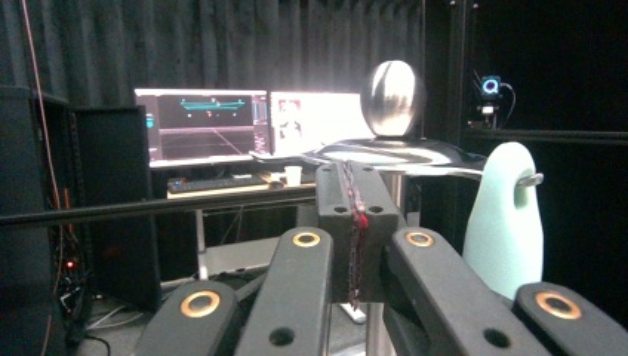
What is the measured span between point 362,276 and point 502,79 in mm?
1531

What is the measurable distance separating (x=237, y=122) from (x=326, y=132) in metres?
0.494

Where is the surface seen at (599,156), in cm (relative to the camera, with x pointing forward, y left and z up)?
(102.2, -91.3, 7.1)

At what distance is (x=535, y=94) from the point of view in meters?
1.213

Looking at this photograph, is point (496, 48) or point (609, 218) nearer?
point (609, 218)

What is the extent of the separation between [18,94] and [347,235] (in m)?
1.381

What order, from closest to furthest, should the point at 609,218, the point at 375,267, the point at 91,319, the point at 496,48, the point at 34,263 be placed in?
1. the point at 375,267
2. the point at 609,218
3. the point at 34,263
4. the point at 496,48
5. the point at 91,319

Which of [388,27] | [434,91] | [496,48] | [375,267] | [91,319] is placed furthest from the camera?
[388,27]

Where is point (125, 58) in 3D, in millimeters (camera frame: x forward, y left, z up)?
(1723, 1020, 647)

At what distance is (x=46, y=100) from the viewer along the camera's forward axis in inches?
50.21

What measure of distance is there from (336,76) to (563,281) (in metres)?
1.689

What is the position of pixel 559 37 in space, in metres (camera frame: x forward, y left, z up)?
(1.114, -0.856, 0.491)

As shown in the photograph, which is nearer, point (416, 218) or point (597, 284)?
point (597, 284)

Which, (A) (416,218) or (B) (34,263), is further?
(A) (416,218)

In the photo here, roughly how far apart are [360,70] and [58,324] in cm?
214.8

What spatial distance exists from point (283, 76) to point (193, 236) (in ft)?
3.834

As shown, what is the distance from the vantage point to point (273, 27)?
2006 millimetres

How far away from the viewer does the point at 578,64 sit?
106.6 centimetres

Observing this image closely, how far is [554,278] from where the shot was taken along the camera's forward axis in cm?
118.3

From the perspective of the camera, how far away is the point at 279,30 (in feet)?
6.635

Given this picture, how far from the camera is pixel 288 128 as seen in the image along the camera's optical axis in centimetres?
169.8

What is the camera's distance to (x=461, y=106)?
1423 millimetres

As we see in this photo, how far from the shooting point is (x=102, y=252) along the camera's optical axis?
1718 millimetres
